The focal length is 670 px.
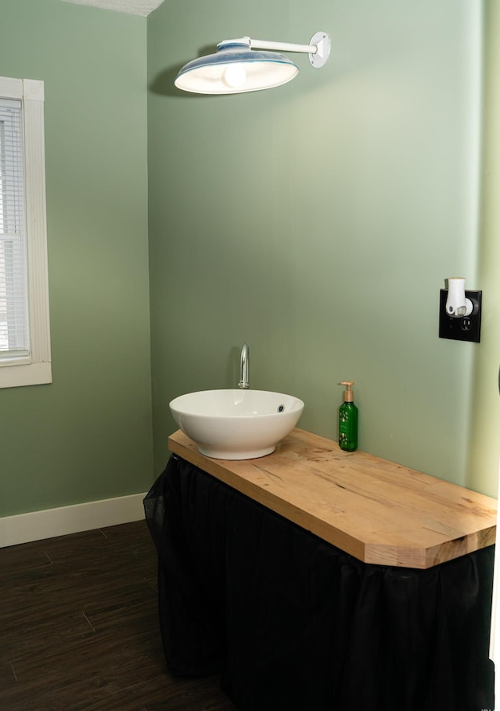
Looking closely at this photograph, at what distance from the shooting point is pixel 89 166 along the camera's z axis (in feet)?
10.9

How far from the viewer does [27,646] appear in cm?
241

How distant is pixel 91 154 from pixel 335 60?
160cm

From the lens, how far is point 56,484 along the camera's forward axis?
3381 millimetres

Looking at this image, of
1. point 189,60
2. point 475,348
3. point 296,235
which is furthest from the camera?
point 189,60

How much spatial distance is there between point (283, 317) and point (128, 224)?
1.34 m

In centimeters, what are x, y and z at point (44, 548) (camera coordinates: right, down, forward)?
(-100, 94, 324)

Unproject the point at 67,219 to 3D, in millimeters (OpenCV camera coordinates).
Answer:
(-900, -671, 3285)

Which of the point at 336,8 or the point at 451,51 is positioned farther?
the point at 336,8

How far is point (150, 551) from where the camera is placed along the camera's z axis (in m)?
3.21

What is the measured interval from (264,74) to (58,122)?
4.81 ft

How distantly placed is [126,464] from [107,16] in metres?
2.26

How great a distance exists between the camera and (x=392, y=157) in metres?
1.93

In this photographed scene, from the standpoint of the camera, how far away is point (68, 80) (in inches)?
127

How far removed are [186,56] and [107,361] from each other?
1522 mm

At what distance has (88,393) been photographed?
342 centimetres

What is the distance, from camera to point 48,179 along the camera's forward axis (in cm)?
322

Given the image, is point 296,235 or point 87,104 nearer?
point 296,235

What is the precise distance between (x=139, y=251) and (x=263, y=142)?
1.20m

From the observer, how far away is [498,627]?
36.8 inches

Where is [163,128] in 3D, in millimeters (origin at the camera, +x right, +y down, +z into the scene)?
(-423, -1111, 3264)

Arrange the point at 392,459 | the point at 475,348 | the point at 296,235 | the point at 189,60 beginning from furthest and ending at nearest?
the point at 189,60 > the point at 296,235 > the point at 392,459 > the point at 475,348

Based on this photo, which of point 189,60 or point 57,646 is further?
point 189,60
